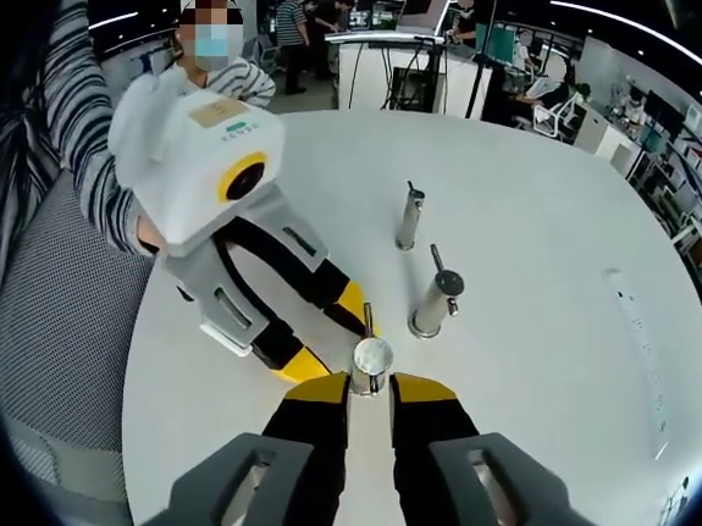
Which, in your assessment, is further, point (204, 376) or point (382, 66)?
point (382, 66)

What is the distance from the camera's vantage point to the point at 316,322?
7.87 inches

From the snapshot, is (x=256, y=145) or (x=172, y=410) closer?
(x=256, y=145)

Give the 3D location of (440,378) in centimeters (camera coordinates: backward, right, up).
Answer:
(-17.1, 6.6, -8.7)

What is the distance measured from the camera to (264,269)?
23.1 cm

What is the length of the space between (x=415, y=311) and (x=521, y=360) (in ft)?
0.351

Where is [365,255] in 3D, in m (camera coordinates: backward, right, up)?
(-0.241, 0.014, 0.007)

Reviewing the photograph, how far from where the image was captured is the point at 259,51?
2.811 metres

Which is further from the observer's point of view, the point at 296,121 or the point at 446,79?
the point at 446,79

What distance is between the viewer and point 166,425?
0.448 ft

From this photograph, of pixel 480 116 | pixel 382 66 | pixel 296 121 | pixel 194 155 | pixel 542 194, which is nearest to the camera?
pixel 194 155

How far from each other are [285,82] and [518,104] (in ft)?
10.412

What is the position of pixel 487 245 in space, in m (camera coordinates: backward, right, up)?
(-0.250, 0.147, 0.018)

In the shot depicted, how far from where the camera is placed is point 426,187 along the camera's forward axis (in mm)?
308

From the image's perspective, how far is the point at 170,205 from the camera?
3.15 inches

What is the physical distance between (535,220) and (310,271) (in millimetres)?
305

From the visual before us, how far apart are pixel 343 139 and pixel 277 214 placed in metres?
0.283

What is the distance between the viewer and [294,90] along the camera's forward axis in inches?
111.02

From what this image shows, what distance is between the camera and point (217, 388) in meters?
0.163

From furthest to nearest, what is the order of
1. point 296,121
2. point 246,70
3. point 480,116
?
1. point 480,116
2. point 246,70
3. point 296,121

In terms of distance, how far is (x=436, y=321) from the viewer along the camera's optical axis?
170 mm

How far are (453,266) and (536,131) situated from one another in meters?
2.360

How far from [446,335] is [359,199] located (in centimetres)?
17.6
